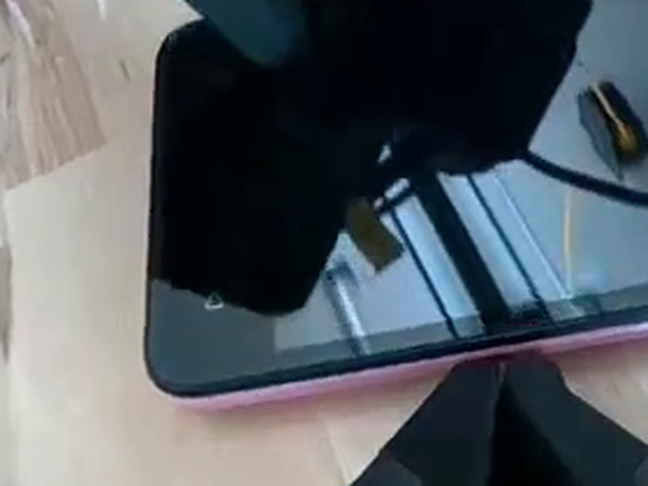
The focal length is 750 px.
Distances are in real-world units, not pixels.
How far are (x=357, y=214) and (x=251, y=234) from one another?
16 mm

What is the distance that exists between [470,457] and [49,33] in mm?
115

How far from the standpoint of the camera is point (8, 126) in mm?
138

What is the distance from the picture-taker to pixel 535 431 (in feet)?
0.254

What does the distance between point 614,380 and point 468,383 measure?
0.018 m

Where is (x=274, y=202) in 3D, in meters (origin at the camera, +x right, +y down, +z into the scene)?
(-0.007, -0.006, 0.114)

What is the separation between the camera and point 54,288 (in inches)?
4.73

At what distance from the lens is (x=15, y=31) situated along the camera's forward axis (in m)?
0.149

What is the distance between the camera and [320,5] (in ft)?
0.418

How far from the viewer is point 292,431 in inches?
3.94

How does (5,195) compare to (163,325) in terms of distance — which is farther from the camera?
(5,195)

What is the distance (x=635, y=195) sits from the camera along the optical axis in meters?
0.095

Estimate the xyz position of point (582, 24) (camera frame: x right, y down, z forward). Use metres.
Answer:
(0.039, -0.033, 0.109)

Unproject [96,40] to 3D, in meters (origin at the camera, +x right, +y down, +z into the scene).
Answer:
(-0.040, -0.036, 0.142)

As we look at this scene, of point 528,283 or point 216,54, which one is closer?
point 528,283

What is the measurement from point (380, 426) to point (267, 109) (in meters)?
0.054

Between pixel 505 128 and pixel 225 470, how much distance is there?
6.1 cm

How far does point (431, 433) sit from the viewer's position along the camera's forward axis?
0.248 feet

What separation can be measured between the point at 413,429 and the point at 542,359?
0.092 ft

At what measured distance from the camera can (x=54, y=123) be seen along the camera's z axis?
0.447ft
